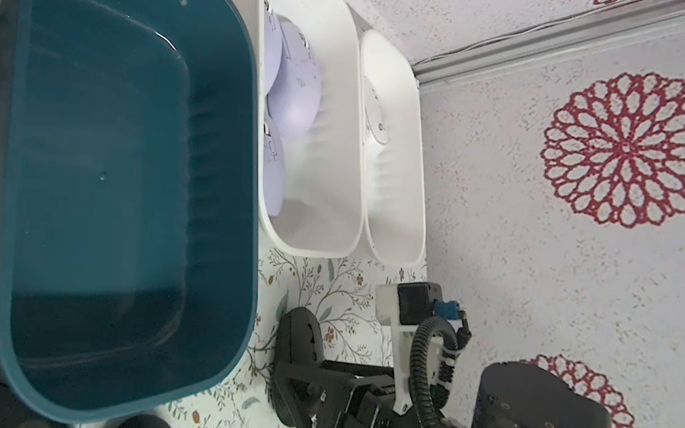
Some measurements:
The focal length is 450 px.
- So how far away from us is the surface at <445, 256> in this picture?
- Somewhere near 834 mm.
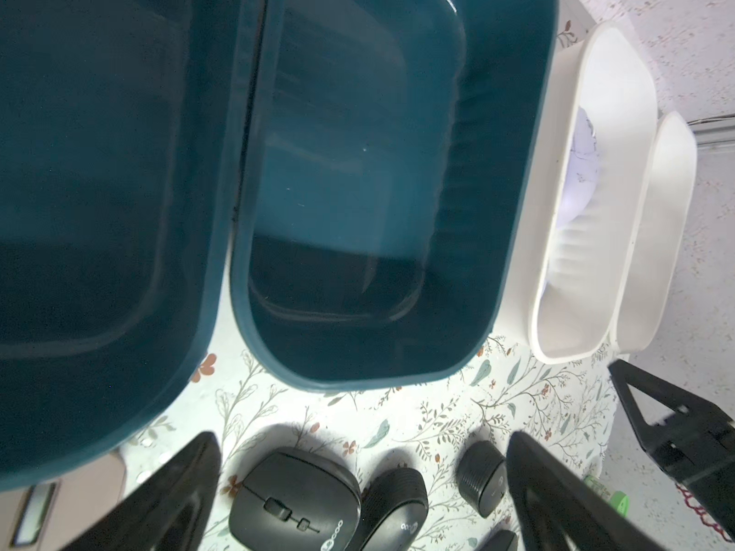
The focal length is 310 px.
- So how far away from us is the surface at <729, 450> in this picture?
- Somewhere near 262 mm.
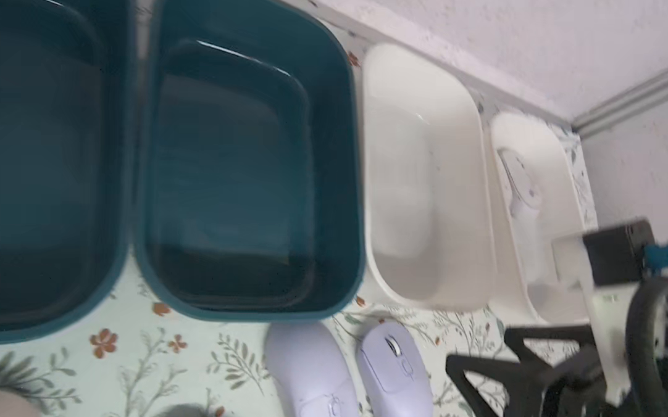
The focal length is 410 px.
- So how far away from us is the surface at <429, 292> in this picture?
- Somewhere near 423 mm.
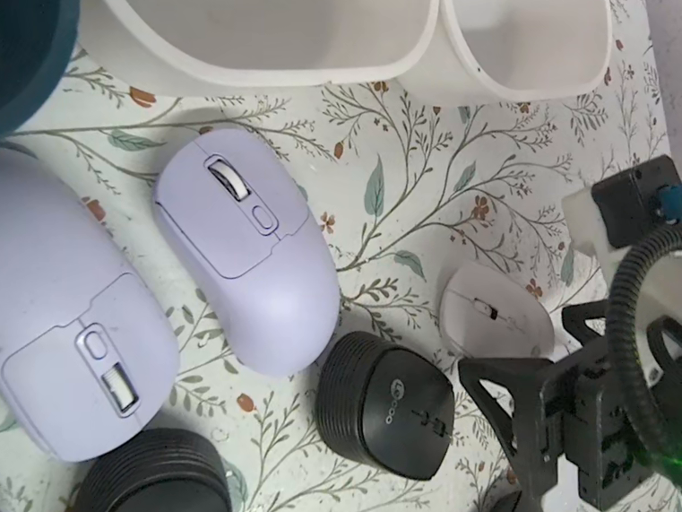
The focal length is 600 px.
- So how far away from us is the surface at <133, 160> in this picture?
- Somewhere near 260 mm.
